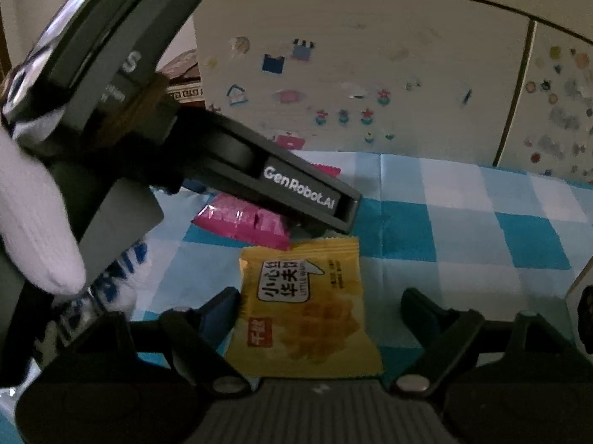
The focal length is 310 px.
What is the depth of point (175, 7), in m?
0.071
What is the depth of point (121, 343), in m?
0.065
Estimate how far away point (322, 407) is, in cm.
5.0
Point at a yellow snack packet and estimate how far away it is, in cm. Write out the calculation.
Position in the image: (307, 307)
Opposite edges: (238, 313), (363, 306)
Apparent size = √((363 - 238)² + (313 - 306)²) = 125 px
True size ≈ 5.1 cm
Distance = focal length × true size / apparent size = 310 × 5.1 / 125 = 12.6 cm
